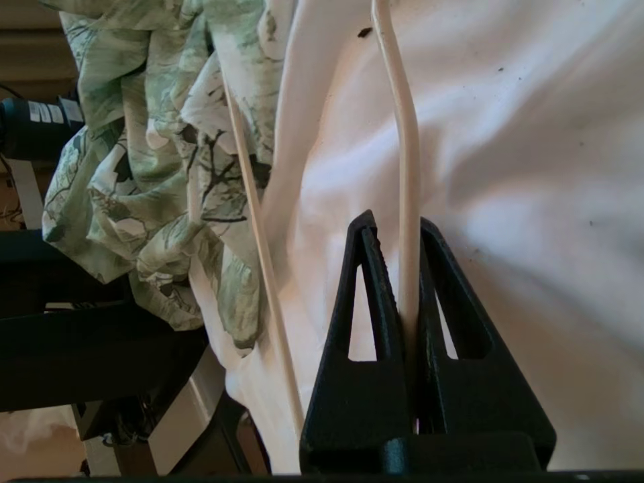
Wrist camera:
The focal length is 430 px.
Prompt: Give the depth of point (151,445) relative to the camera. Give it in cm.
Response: 51.7

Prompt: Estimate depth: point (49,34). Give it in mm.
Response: 1384

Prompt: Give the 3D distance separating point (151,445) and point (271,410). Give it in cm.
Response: 31.6

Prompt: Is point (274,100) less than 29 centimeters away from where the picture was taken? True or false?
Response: True.

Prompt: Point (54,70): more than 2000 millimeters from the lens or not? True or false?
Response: False.

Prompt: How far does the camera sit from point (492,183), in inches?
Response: 3.7

